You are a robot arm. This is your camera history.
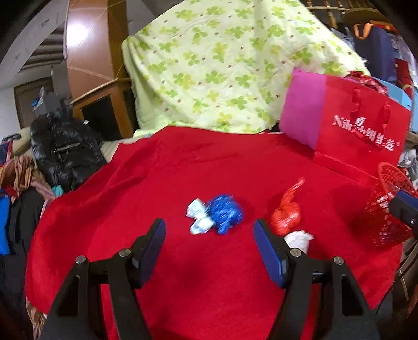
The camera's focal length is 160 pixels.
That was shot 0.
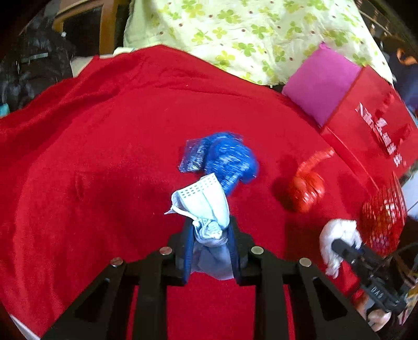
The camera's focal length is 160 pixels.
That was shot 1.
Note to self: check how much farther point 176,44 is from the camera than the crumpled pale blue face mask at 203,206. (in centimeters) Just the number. 44.8
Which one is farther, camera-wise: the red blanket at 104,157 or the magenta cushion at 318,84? magenta cushion
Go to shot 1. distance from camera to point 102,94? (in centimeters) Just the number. 30.8
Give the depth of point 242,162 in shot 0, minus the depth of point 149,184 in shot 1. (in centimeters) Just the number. 34.7
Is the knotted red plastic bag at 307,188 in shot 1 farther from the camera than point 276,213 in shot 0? nope
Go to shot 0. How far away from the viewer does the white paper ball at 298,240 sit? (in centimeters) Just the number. 24.5
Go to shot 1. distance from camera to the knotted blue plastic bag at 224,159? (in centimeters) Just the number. 19.7
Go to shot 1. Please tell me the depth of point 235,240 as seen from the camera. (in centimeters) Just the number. 9.0
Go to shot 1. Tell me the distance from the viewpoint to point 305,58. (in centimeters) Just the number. 52.0
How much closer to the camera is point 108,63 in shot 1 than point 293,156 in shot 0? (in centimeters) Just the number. 22.7
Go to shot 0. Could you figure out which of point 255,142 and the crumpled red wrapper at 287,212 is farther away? point 255,142
